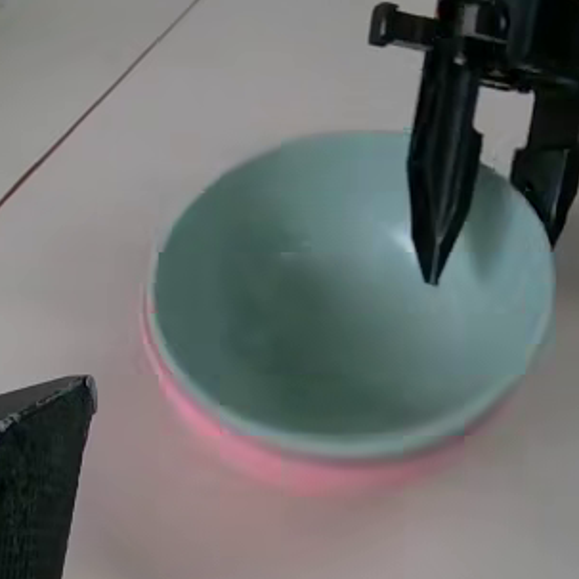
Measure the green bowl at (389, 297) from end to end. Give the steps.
Physical size ≈ 12.0 cm
Opposite edges: (150, 297), (553, 297)
Apparent size = 553 − 150 = 403 px
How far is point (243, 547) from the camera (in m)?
0.232
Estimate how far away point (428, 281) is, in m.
0.249
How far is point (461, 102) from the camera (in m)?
0.231
